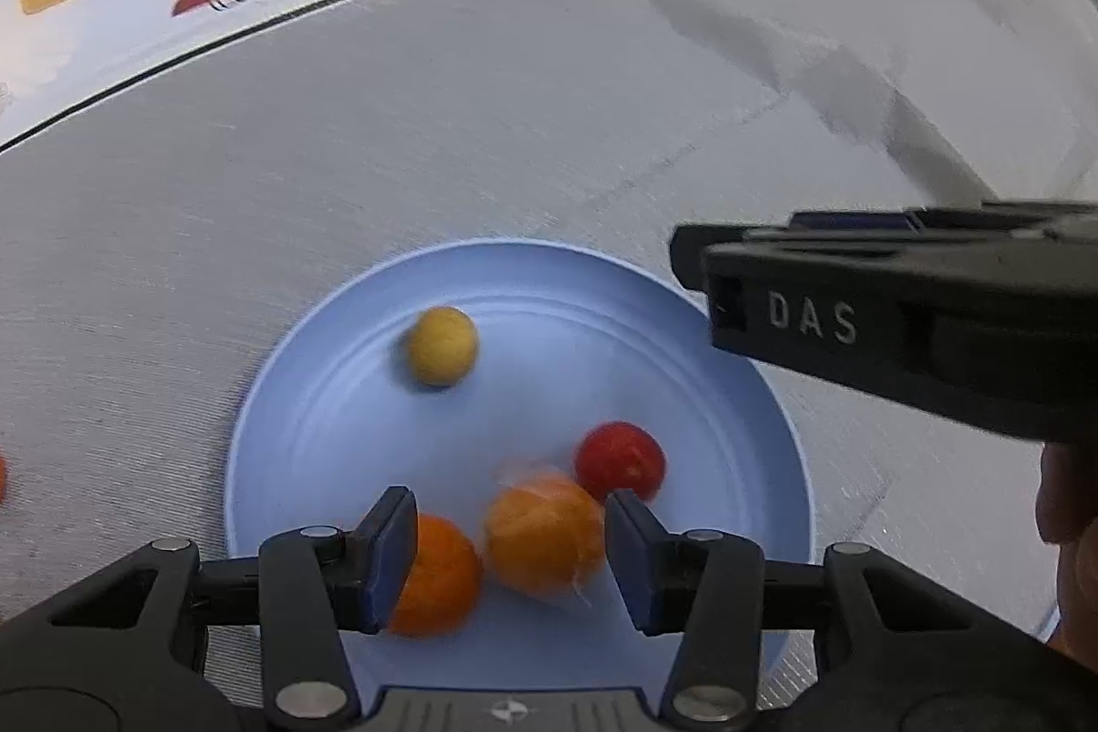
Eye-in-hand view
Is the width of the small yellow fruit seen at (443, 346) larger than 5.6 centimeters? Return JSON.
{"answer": false}
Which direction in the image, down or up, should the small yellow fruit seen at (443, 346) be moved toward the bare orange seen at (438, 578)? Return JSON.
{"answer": "down"}
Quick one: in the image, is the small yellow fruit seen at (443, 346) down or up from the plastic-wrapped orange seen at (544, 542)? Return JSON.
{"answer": "up"}
